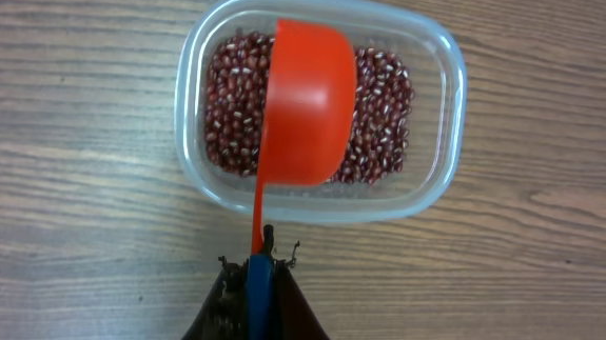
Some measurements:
The bowl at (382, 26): nearer than 15 inches to the end effector's fingertips? yes
